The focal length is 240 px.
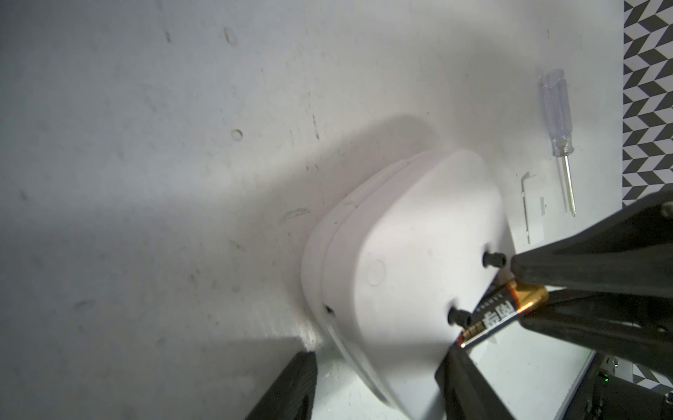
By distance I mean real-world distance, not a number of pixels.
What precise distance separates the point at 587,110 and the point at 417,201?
0.37 m

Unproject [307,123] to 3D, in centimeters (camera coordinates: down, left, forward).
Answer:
(-3.6, 1.7, 9.4)

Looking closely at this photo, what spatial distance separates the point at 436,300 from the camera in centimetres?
8.3

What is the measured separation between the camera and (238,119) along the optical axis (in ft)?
0.27

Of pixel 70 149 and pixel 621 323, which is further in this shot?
pixel 621 323

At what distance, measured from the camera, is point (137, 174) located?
68 millimetres

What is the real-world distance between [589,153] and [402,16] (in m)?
0.33

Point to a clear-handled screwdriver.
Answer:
(557, 134)

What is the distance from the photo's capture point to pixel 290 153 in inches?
3.57

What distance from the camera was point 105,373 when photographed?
65mm

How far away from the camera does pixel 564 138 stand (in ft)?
0.77

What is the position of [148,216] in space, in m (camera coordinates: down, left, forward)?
(-0.001, 0.060, 0.069)

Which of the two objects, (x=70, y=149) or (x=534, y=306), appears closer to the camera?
(x=70, y=149)

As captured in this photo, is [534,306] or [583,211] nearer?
[534,306]

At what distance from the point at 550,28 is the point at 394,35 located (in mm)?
211

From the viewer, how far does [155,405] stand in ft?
0.23

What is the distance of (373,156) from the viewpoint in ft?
0.37

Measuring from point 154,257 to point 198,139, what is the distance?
3.6 cm
